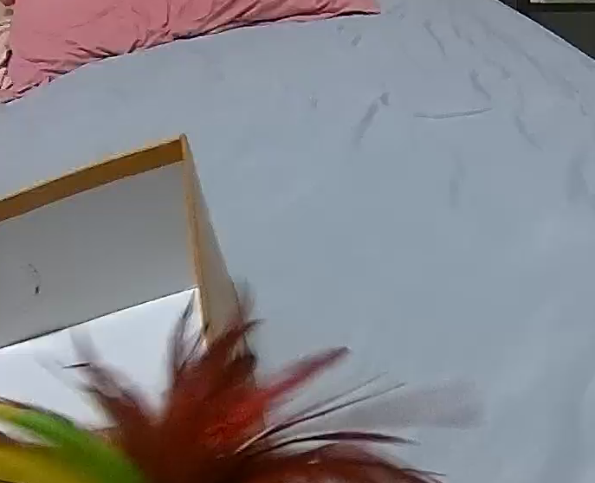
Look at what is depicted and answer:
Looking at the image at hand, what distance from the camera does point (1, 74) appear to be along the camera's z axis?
3.616ft

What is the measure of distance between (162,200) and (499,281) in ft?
0.742

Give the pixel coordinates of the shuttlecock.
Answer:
[230,451]

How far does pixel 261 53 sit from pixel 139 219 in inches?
23.53

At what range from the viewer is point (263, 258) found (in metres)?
0.484

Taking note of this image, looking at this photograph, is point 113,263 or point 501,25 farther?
point 501,25

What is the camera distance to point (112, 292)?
0.430 m

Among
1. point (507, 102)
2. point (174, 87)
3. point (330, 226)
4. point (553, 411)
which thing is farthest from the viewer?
point (174, 87)

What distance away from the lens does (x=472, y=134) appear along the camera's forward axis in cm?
61.4

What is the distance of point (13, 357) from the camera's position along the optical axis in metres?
0.424

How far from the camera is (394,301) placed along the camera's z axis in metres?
0.419

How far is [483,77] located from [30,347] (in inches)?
23.09

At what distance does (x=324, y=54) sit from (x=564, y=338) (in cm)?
62.4

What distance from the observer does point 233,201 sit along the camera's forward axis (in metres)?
0.567

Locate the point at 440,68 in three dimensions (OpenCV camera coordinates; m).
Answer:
(0.176, -0.223, 0.786)

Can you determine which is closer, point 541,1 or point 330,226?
point 330,226

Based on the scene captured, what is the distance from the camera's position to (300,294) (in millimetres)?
442

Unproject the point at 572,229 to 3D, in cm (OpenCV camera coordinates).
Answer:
(20.7, -1.5, 46.1)
